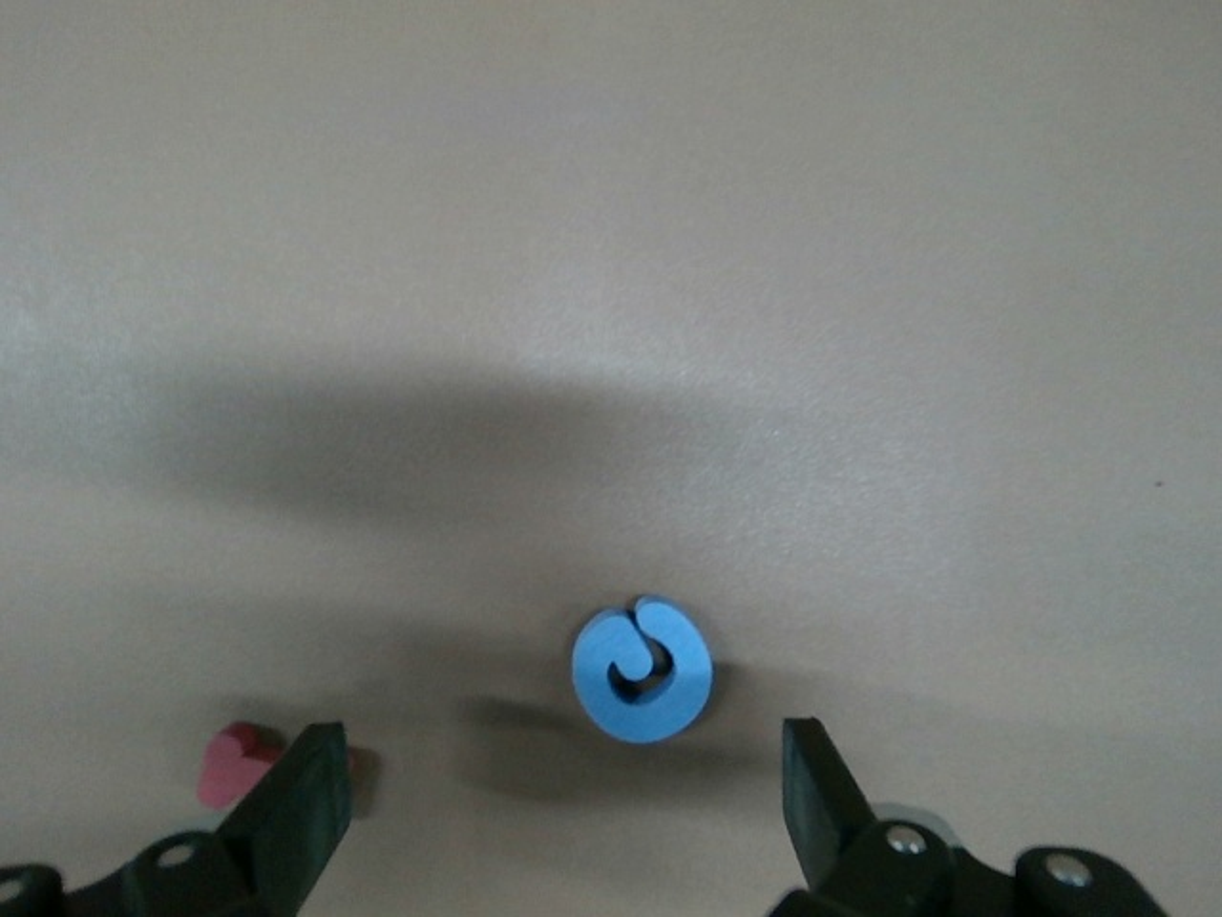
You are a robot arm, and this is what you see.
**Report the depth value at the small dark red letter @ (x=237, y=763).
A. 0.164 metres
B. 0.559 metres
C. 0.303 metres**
A. 0.164 metres

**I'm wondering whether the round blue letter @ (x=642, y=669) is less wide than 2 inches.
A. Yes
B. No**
A. Yes

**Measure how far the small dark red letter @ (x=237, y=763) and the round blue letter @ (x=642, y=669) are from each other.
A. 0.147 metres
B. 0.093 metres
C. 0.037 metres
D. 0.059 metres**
B. 0.093 metres

